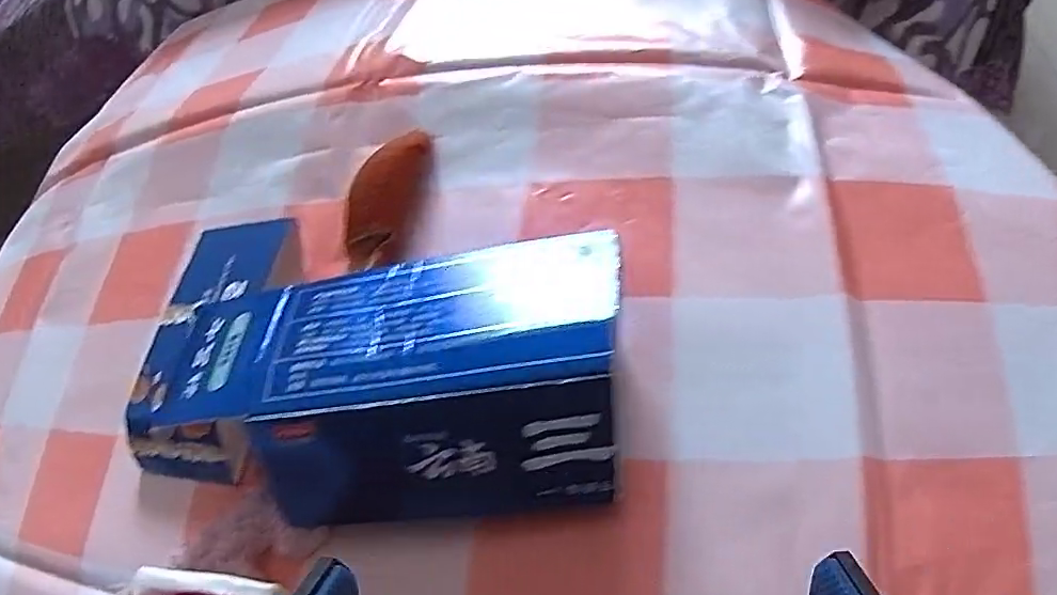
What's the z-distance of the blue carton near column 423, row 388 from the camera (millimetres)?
164 mm

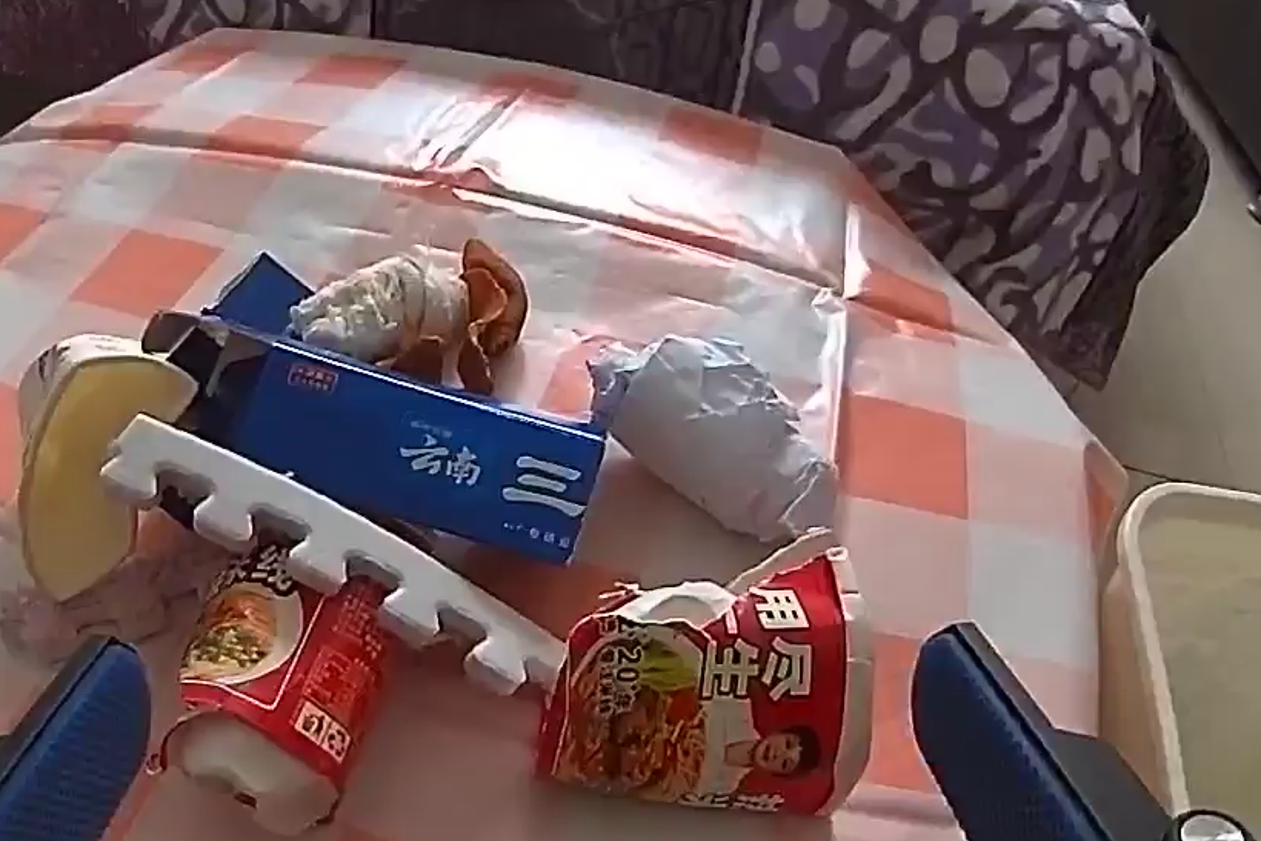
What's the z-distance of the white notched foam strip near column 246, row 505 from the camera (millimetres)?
240 mm

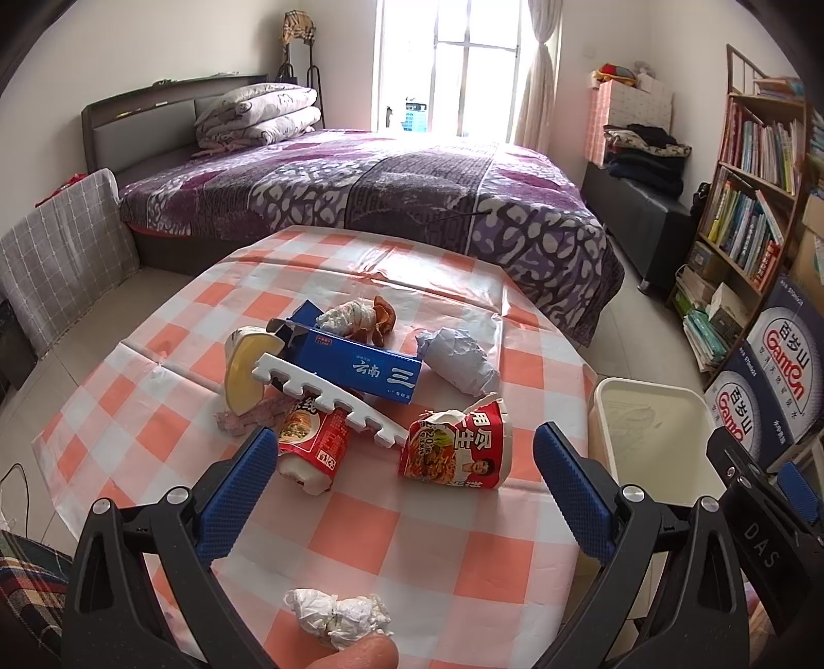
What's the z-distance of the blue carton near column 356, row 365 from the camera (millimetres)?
266 mm

